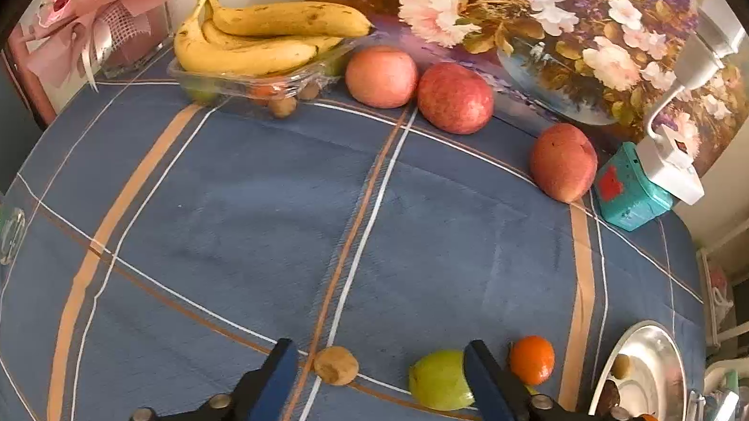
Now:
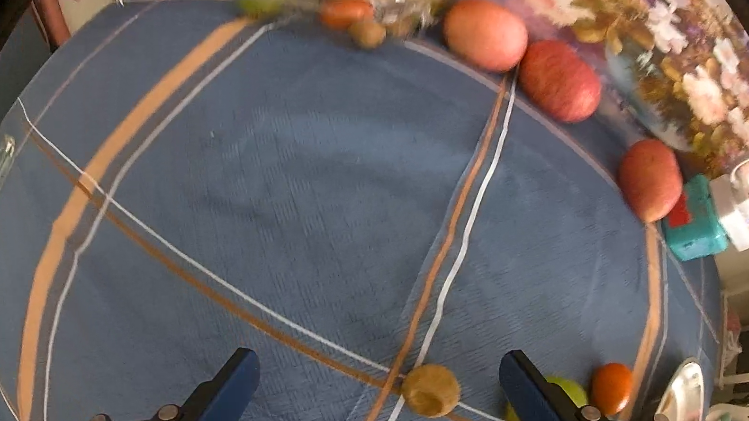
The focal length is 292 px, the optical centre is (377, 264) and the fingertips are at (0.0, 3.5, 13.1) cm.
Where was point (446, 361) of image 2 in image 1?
[349, 345]
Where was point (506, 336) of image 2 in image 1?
[403, 322]
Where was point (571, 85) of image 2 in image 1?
[455, 101]
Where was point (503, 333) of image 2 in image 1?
[399, 320]
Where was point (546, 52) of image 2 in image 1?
[432, 78]
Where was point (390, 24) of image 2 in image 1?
[294, 95]
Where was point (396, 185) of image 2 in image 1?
[304, 223]
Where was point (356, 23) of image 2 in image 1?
[271, 100]
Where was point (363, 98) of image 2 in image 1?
[280, 161]
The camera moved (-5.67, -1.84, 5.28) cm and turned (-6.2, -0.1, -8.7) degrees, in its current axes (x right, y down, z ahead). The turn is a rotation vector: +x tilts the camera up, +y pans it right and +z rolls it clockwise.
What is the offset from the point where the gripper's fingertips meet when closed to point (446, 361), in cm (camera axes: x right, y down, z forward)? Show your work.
Match in image 1: (349, 345)
Lens distortion: small
Corrected for the turn = (349, 345) rotated by (6.2, 0.1, 8.7) degrees = (341, 307)
Disparity in x = 341 - 446 = -105 px
Pixels from centre = 341 - 377 = -36 px
Depth = (focal length * move right - pixels from centre * move ahead) / disparity = (292 * (-5.67) - (-36) * 5.28) / (-105) = (-1655.64 - (-190.08)) / (-105) = -1465.56 / (-105) = 14.0 cm
Right of the camera: about 3.5 cm
Down from the camera: about 5.0 cm
Offset = (right, down, depth) - fingertips = (3.5, 5.0, 14.0) - (0.0, 3.5, 13.1) = (3.5, 1.5, 0.9) cm
Is that point where the fingertips would close? maybe
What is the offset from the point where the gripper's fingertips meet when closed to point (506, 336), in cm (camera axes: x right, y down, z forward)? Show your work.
Match in image 1: (403, 322)
Lens distortion: too large to triangulate
Depth by eye: about 14.3 cm
Right of the camera: about 6.9 cm
Down from the camera: about 3.9 cm
Offset = (right, down, depth) - fingertips = (6.9, 3.9, 14.3) - (0.0, 3.5, 13.1) = (6.9, 0.4, 1.2) cm
Is that point where the fingertips would close? no
